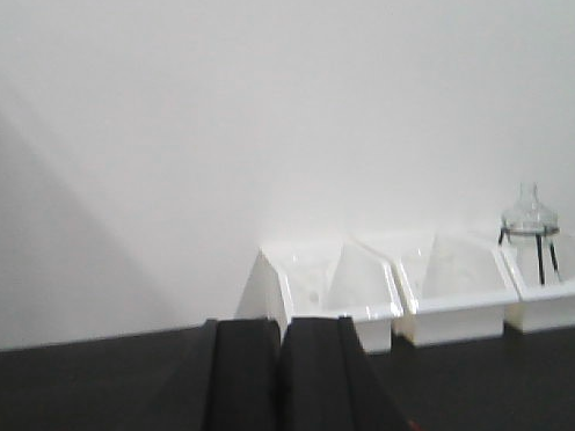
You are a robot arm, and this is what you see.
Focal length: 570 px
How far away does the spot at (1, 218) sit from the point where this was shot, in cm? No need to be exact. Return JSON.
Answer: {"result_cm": 84}
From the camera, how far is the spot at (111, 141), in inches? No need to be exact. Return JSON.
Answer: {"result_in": 34}
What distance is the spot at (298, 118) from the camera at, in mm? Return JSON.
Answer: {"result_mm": 917}
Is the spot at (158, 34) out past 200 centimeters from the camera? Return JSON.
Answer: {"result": false}
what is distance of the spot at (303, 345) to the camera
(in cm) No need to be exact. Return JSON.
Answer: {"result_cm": 10}
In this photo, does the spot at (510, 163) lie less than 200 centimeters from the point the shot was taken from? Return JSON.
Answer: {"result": true}
